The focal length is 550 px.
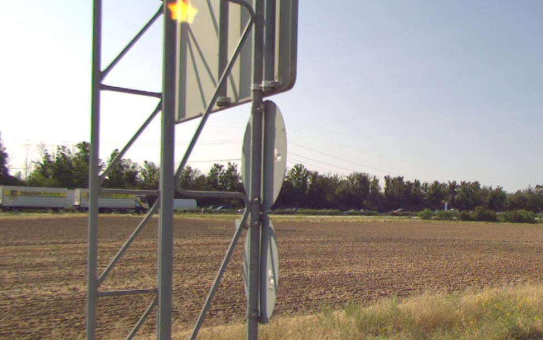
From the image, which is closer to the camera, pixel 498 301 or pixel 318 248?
pixel 498 301

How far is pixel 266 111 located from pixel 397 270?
1279cm

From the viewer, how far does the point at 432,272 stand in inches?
594

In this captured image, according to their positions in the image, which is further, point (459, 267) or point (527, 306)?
point (459, 267)

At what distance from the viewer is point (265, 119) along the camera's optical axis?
312 centimetres

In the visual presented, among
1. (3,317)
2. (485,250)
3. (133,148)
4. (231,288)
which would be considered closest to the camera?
(133,148)

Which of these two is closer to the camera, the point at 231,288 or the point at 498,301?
the point at 498,301

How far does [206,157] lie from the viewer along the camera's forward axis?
2740 millimetres

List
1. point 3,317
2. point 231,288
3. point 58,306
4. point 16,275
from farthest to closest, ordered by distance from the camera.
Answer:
point 16,275 → point 231,288 → point 58,306 → point 3,317

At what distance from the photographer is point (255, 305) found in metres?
9.88

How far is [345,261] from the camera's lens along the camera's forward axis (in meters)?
17.2

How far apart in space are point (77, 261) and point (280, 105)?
14.4m

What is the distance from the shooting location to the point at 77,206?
264 feet

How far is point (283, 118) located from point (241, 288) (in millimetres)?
9062

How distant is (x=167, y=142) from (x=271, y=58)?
1685 mm

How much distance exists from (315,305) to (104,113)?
6351mm

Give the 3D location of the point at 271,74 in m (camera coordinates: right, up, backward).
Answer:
(0.01, 0.52, -3.23)

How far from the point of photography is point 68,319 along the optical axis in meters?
8.73

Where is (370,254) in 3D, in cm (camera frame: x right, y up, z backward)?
(363, -298, -1989)

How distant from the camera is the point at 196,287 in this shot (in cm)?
1167

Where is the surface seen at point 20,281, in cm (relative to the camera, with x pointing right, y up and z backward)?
(-518, -227, -1246)

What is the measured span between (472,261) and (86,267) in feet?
40.9

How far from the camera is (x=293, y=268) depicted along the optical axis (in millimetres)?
15102
